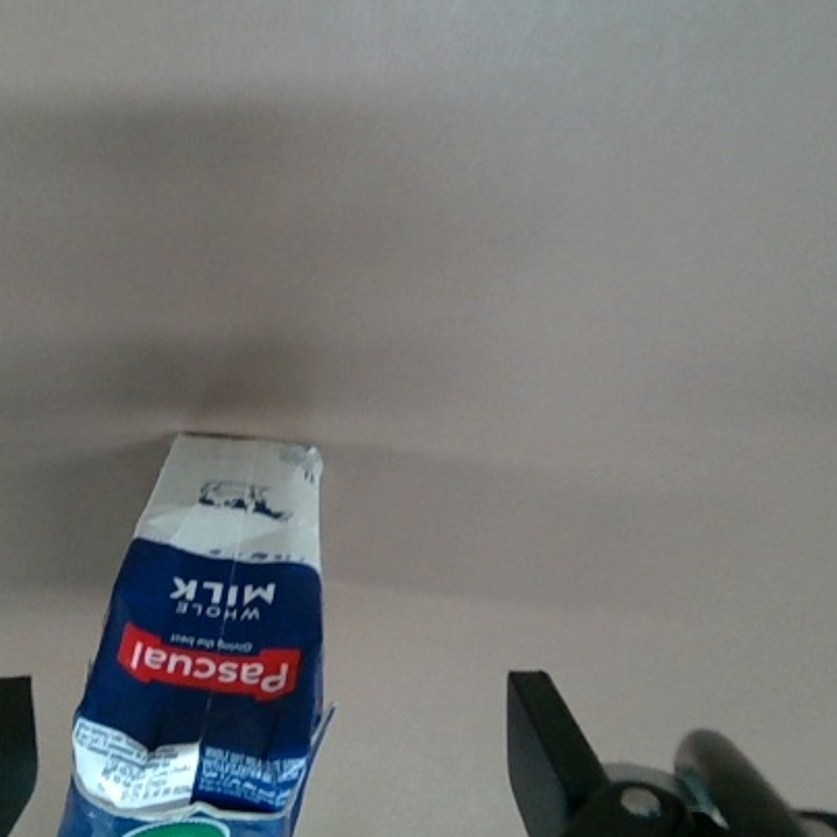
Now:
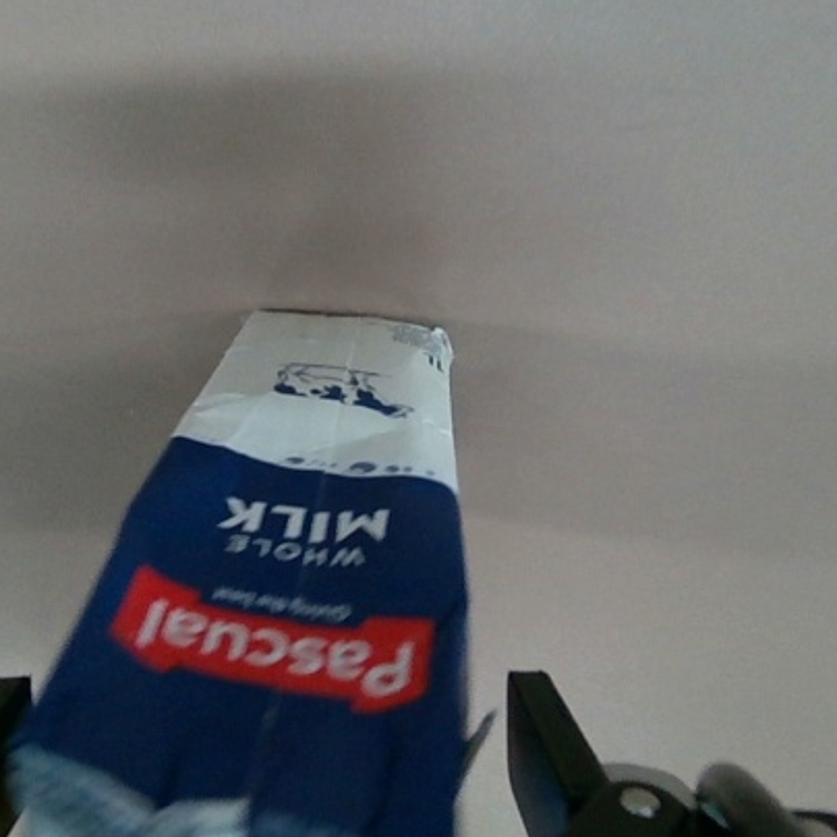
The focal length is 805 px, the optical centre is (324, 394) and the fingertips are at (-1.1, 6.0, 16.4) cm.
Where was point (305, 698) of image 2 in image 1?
[228, 694]
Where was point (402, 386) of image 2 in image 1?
[286, 497]
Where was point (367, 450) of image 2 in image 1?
[262, 544]
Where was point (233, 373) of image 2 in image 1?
[169, 489]
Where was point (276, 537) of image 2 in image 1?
[205, 602]
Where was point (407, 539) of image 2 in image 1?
[286, 602]
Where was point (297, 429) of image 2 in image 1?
[215, 531]
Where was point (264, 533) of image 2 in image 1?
[197, 600]
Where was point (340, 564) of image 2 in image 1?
[246, 618]
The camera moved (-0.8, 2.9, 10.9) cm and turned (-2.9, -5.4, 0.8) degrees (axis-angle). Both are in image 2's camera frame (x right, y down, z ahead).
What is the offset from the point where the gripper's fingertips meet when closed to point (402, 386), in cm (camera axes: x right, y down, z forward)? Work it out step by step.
In image 1: (286, 497)
Lens distortion: small
Corrected for the turn = (286, 497) rotated by (2.9, 5.4, -0.8) degrees = (363, 456)
Parallax in y = 456 - 386 = 70 px
Pixels from centre = 456 - 394 = 62 px
Depth = (focal length * move down - pixels from centre * move ahead) / parallax = (805 * 2.9 - 62 * 10.9) / 70 = (2334.5 - 675.8) / 70 = 1658.7 / 70 = 23.7 cm
Right of the camera = (x - centre x) * depth / focal length = (402 - 324) * 23.7 / 805 = 2.3 cm
Down from the camera = (y - centre y) * depth / focal length = (386 - 394) * 23.7 / 805 = -0.2 cm
Offset = (right, down, depth) - fingertips = (2.3, -0.2, 23.7) - (-1.1, 6.0, 16.4) = (3.4, -6.2, 7.3) cm
Between the fingers? no
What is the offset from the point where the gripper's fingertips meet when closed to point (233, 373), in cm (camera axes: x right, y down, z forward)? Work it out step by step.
In image 1: (169, 489)
Lens distortion: small
Corrected for the turn = (169, 489) rotated by (2.9, 5.4, -0.8) degrees = (248, 448)
Parallax in y = 448 - 373 = 75 px
Pixels from centre = 448 - 394 = 54 px
Depth = (focal length * move down - pixels from centre * move ahead) / parallax = (805 * 2.9 - 54 * 10.9) / 75 = (2334.5 - 588.6) / 75 = 1745.9 / 75 = 23.3 cm
Right of the camera = (x - centre x) * depth / focal length = (233 - 324) * 23.3 / 805 = -2.6 cm
Down from the camera = (y - centre y) * depth / focal length = (373 - 394) * 23.3 / 805 = -0.6 cm
Offset = (right, down, depth) - fingertips = (-2.6, -0.6, 23.3) - (-1.1, 6.0, 16.4) = (-1.5, -6.6, 6.9) cm
Between the fingers? no
